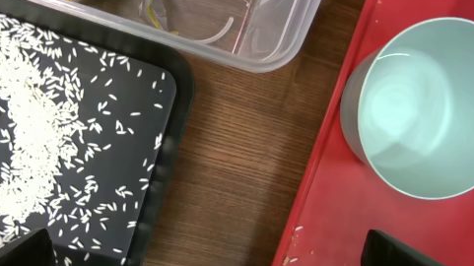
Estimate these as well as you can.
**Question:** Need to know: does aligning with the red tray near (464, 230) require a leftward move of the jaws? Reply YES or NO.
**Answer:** NO.

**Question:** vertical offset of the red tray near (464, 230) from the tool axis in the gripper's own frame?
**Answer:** Down 12.3 cm.

